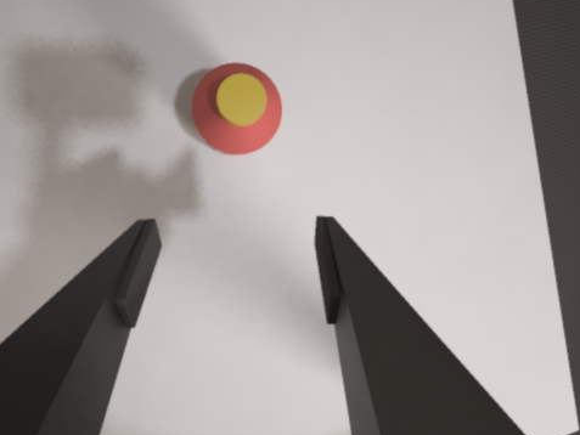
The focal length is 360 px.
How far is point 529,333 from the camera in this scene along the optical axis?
46.7 centimetres

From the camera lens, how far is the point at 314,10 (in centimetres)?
35.4

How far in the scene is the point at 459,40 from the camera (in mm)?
390

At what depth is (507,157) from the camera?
0.423 metres

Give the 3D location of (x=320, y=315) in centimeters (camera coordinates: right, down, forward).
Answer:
(3.2, 10.7, 40.8)

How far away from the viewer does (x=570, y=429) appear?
503mm

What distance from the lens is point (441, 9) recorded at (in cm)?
38.0

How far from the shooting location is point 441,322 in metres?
0.440

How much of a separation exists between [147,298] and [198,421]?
148 millimetres

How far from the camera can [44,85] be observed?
317 millimetres

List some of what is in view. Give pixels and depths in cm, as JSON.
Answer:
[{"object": "bottle", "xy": [236, 108], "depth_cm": 21.4}]

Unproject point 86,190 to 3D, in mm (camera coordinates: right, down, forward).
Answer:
(-196, -27, 339)

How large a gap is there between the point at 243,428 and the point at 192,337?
12.1 cm
